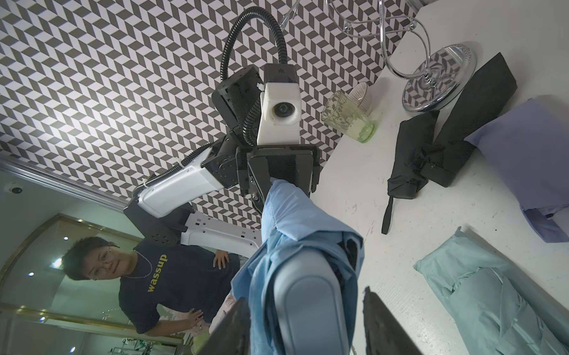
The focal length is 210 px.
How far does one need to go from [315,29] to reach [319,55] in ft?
0.21

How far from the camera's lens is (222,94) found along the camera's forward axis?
296mm

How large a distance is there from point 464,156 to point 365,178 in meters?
0.21

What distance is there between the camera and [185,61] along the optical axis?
0.61 metres

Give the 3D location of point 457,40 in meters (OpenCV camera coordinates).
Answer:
(0.374, -0.276, 0.460)

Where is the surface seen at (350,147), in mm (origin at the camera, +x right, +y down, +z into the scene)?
(204, -85, 652)

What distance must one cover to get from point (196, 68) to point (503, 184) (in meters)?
0.71

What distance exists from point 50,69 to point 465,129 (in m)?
0.94

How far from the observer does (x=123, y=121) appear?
654 mm

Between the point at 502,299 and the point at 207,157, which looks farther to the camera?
the point at 207,157

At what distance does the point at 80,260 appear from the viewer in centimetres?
92.3

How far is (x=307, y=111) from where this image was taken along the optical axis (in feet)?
2.38

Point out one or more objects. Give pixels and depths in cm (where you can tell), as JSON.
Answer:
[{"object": "grey-blue umbrella handle", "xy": [305, 316]}, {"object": "black umbrella", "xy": [410, 158], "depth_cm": 38.5}]

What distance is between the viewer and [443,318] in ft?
0.88

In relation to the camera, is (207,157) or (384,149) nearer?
(207,157)

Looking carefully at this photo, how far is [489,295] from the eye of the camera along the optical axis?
213 mm

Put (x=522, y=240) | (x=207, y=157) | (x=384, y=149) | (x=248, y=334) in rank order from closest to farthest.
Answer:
(x=248, y=334) → (x=522, y=240) → (x=207, y=157) → (x=384, y=149)

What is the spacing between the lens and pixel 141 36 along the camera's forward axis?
0.58m
